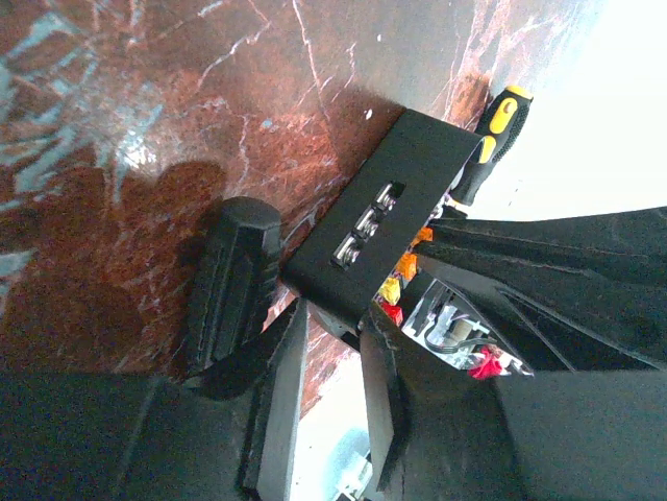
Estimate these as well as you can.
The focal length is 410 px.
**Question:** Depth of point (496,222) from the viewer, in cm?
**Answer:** 13.6 cm.

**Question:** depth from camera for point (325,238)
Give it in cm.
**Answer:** 14.2 cm.

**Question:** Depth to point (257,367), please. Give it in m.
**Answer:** 0.083 m.

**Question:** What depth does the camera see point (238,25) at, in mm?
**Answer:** 78 mm.

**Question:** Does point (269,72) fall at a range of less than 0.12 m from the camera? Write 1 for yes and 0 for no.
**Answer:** 1

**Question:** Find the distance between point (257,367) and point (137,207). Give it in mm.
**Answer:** 40 mm.

